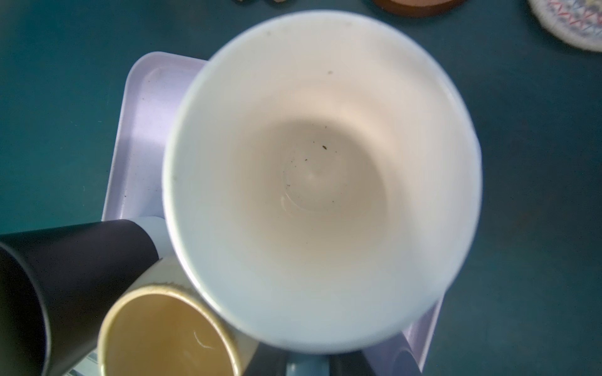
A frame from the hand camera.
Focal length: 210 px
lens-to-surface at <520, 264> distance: 6 in.
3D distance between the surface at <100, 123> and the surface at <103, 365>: 9 in.
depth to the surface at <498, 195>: 6 in.
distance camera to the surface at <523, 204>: 6 in.
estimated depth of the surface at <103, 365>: 4 in.
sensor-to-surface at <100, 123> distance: 9 in.
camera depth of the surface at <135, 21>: 9 in.
